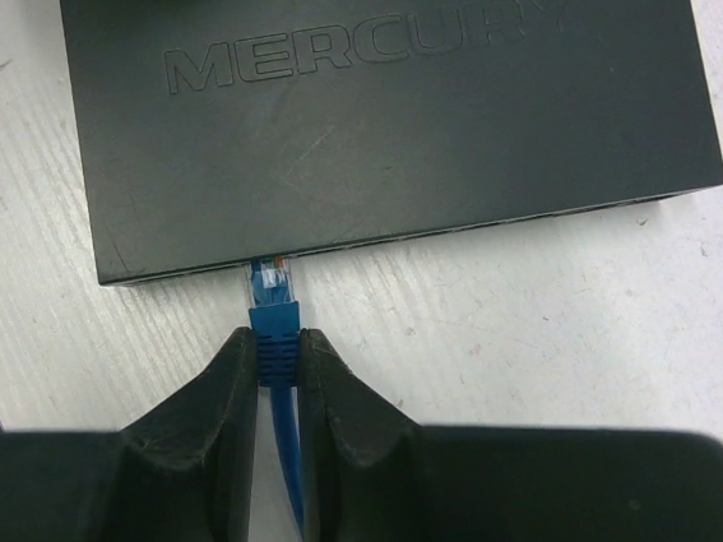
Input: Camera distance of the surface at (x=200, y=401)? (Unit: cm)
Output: 9.0 centimeters
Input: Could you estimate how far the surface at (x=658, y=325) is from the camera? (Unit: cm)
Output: 17.2 centimeters
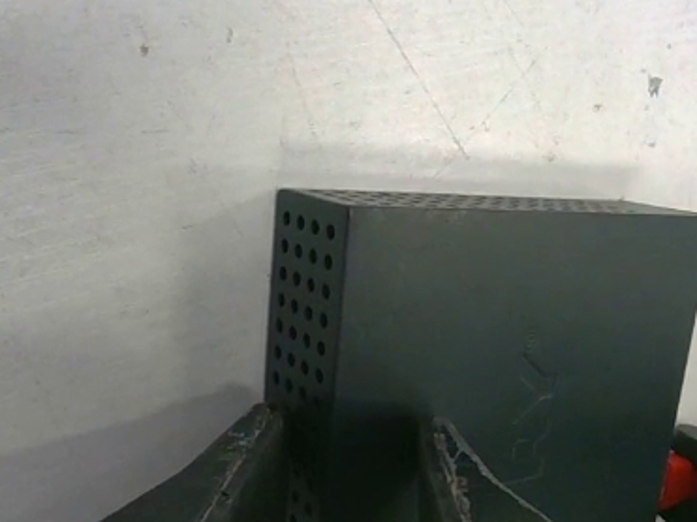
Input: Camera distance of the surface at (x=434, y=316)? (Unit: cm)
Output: 14.7 centimeters
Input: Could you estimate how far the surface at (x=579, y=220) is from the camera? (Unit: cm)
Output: 16.0 centimeters
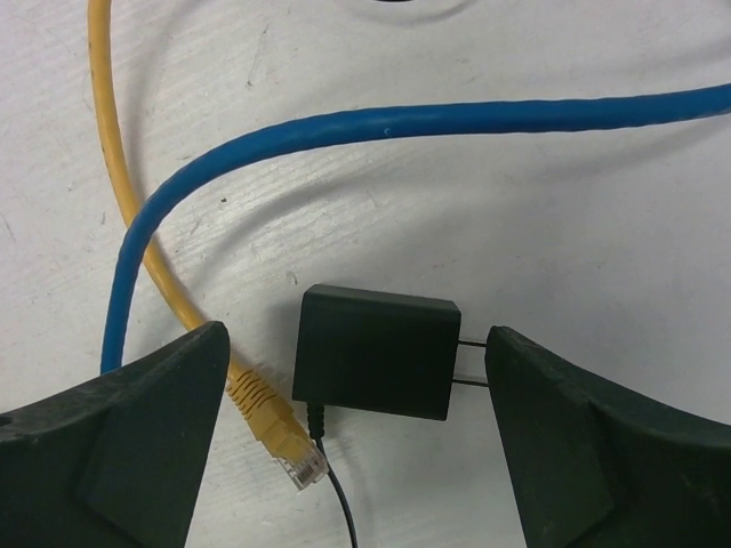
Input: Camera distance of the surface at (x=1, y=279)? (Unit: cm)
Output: 18.1 centimeters
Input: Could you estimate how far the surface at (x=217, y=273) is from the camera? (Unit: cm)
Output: 17.6 centimeters
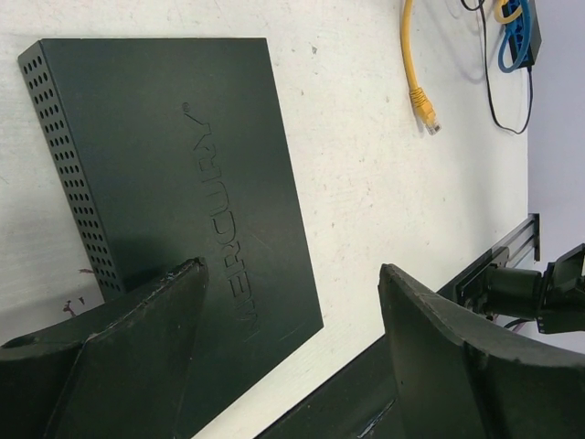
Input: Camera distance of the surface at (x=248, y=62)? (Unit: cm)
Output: 18.3 centimeters
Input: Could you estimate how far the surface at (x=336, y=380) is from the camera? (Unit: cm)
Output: 28.5 centimeters
